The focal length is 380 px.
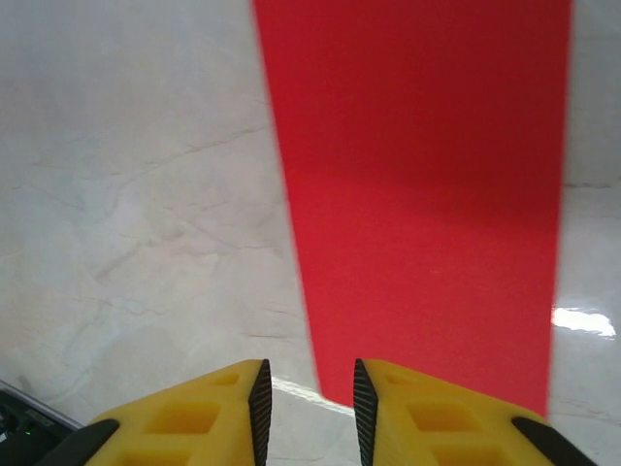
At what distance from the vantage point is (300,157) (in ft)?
0.505

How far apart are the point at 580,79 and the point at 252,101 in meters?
0.111

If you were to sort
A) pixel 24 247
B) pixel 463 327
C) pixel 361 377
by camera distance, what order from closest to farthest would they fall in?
pixel 361 377 → pixel 463 327 → pixel 24 247

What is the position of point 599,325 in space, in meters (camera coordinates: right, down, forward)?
(0.094, 0.029, 0.121)

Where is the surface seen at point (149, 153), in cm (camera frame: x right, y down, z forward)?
(-8.1, -4.2, 19.6)

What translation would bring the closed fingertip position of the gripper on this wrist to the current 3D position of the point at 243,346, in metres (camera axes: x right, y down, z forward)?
(-0.036, 0.026, 0.117)

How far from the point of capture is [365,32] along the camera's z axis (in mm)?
127

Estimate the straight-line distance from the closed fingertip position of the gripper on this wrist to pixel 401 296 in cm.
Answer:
7.1

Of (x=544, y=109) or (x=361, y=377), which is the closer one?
(x=361, y=377)

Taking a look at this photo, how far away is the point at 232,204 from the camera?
0.180 meters

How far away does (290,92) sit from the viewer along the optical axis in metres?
0.147

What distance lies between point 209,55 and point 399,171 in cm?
9.4

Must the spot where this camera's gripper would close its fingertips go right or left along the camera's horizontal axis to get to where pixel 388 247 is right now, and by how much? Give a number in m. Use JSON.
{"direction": "right", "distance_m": 0.031}

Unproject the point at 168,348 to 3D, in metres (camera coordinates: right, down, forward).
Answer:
(-0.089, 0.074, 0.246)

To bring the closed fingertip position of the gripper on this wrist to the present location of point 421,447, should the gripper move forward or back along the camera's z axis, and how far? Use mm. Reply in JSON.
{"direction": "back", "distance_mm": 38}

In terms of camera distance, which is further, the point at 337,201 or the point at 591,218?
the point at 337,201

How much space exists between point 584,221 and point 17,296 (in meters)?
0.414

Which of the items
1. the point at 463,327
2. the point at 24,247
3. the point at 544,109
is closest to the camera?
the point at 544,109

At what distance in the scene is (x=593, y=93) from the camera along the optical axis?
0.104m

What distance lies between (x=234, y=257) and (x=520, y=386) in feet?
0.439

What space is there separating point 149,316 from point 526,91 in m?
0.233

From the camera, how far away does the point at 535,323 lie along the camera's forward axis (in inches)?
5.14

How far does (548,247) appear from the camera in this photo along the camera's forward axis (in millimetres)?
121

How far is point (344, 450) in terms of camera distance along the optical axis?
19.7 centimetres

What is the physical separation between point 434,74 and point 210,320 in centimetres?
16.8

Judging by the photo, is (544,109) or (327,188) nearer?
(544,109)

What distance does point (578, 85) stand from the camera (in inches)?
4.12
